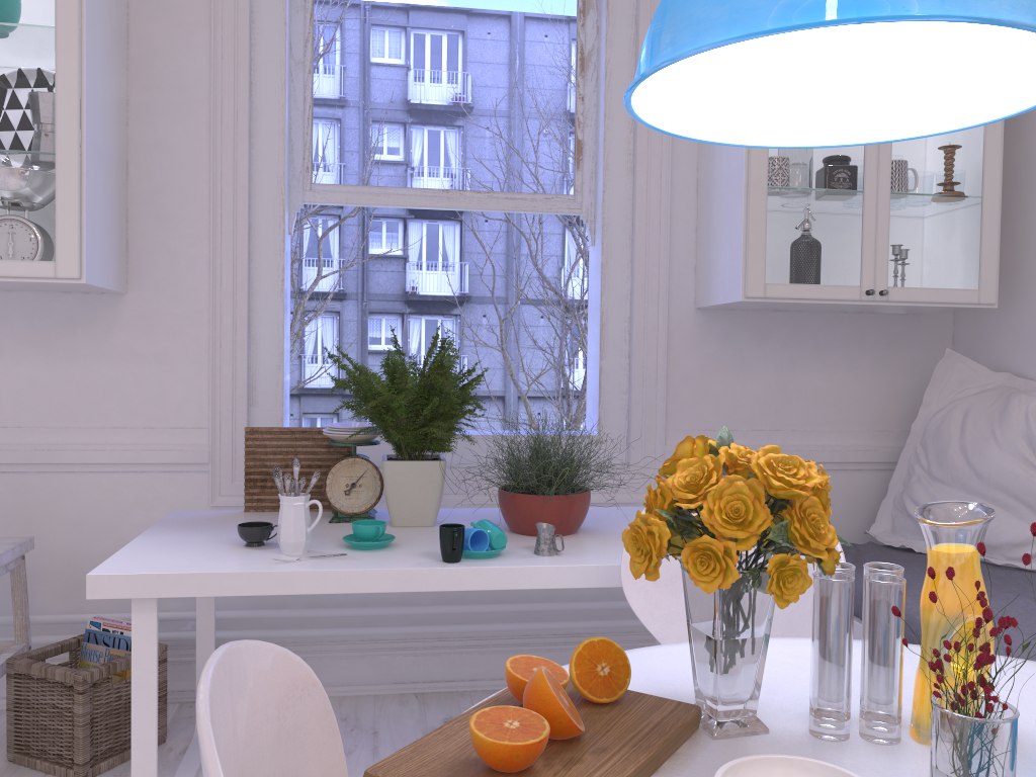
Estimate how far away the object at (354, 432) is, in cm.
244.4
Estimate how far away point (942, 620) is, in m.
1.01
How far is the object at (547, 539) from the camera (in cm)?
202.3
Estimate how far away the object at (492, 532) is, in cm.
201.0
